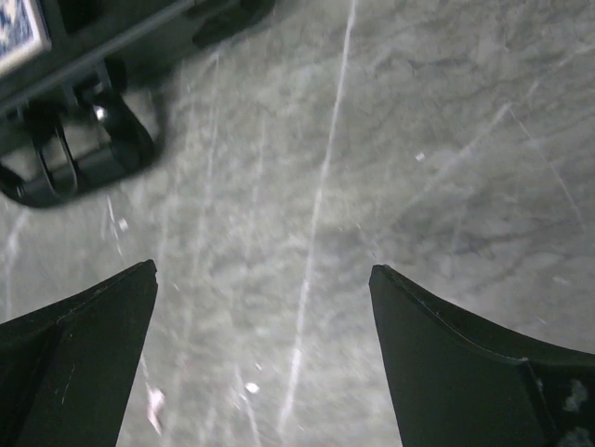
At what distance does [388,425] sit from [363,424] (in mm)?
14

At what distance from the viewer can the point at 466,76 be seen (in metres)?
0.202

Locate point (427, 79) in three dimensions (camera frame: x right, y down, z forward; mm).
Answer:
(66, -73, 208)

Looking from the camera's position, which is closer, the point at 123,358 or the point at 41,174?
the point at 123,358

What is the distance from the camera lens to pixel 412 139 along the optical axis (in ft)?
0.699

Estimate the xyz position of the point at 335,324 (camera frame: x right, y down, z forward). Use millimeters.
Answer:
(21, 58, 234)

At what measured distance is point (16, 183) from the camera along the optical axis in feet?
0.926

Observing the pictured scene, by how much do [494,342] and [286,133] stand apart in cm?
17.8

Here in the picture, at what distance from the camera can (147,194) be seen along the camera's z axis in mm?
272

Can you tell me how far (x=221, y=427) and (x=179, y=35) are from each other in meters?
0.245

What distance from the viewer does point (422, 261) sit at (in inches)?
8.50

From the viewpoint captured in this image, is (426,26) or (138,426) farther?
(138,426)

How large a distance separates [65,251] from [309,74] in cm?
22.6

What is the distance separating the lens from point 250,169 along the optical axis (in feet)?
0.804

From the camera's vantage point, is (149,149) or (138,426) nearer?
(149,149)

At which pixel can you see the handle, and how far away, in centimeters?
[65, 158], 27.6 centimeters

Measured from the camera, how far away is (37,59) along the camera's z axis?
0.224 metres

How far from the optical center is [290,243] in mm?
240
